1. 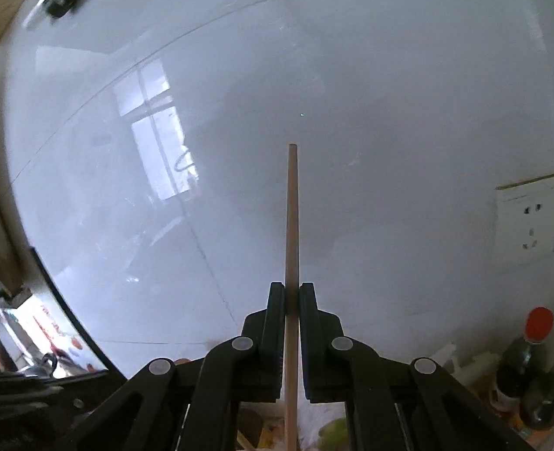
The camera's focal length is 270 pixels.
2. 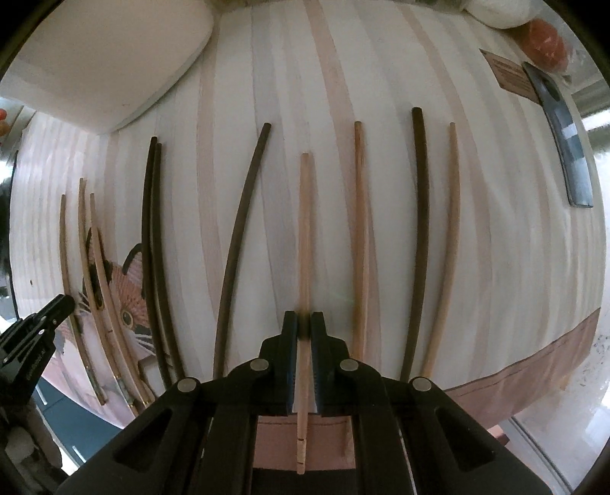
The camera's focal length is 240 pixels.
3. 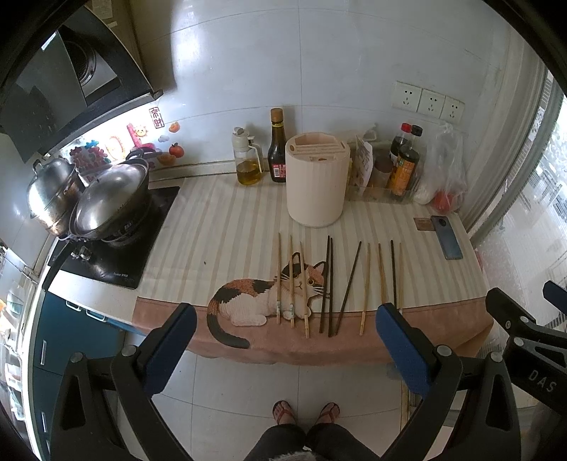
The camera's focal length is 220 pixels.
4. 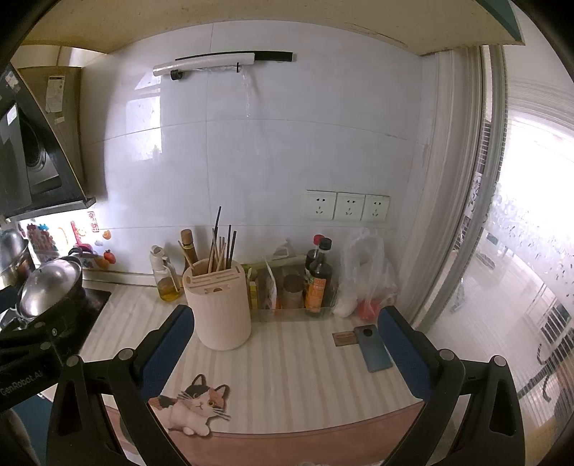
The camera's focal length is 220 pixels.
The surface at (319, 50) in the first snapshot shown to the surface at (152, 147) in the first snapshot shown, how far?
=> The distance separating the surface at (319, 50) in the first snapshot shown and the surface at (152, 147) in the first snapshot shown is roughly 17.1 centimetres.
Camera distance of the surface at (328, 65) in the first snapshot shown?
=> The z-distance from the camera to the surface at (328, 65) in the first snapshot shown is 17.3 centimetres.
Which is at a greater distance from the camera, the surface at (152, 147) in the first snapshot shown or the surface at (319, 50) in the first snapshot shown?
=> Checking the surface at (152, 147) in the first snapshot shown against the surface at (319, 50) in the first snapshot shown, the farther from the camera turns out to be the surface at (152, 147) in the first snapshot shown.
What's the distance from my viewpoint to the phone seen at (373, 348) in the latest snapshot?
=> In camera coordinates, the phone seen at (373, 348) in the latest snapshot has a depth of 49.3 centimetres.
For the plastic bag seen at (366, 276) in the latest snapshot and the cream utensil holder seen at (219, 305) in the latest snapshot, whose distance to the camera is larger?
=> Of the plastic bag seen at (366, 276) in the latest snapshot and the cream utensil holder seen at (219, 305) in the latest snapshot, the camera is farther from the plastic bag.
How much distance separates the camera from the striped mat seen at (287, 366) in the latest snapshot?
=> The striped mat seen at (287, 366) in the latest snapshot has a depth from the camera of 45.7 centimetres.
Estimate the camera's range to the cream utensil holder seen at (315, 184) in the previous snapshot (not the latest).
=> The cream utensil holder seen at (315, 184) in the previous snapshot (not the latest) is at a depth of 42.0 centimetres.
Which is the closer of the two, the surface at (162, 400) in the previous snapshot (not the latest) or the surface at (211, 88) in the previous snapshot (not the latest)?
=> The nearer to the camera, of the surface at (162, 400) in the previous snapshot (not the latest) and the surface at (211, 88) in the previous snapshot (not the latest), is the surface at (211, 88) in the previous snapshot (not the latest).
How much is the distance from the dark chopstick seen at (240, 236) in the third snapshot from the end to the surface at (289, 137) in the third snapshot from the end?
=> The distance separating the dark chopstick seen at (240, 236) in the third snapshot from the end and the surface at (289, 137) in the third snapshot from the end is roughly 6.2 centimetres.
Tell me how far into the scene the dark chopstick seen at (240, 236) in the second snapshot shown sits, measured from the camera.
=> The dark chopstick seen at (240, 236) in the second snapshot shown is at a depth of 12.5 centimetres.
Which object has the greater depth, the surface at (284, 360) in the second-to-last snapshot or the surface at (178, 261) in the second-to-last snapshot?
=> Out of the surface at (284, 360) in the second-to-last snapshot and the surface at (178, 261) in the second-to-last snapshot, the one further from the camera is the surface at (178, 261) in the second-to-last snapshot.
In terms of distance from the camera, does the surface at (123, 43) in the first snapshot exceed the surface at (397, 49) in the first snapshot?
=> Yes.
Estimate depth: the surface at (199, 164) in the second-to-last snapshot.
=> The surface at (199, 164) in the second-to-last snapshot has a depth from the camera of 66.1 centimetres.
